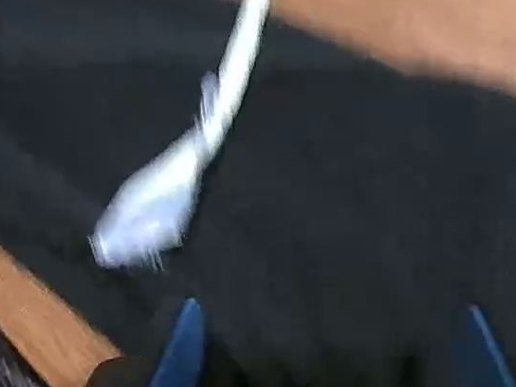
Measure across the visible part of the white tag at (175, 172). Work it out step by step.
Real span ≈ 10.5 cm
Edge pixels: (116, 268), (262, 36)
Span in pixels = √((262 - 116)² + (268 - 36)²) = 274 px
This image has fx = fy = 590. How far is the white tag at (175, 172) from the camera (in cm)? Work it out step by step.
Depth = focal length · real span / span in pixels = 590 · 10.5 / 274 = 22.6 cm
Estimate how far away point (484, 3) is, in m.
0.216
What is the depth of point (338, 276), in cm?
18.5
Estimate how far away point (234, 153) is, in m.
0.212
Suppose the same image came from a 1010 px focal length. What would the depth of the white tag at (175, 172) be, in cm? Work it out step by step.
Depth = focal length · real span / span in pixels = 1010 · 10.5 / 274 = 38.7 cm
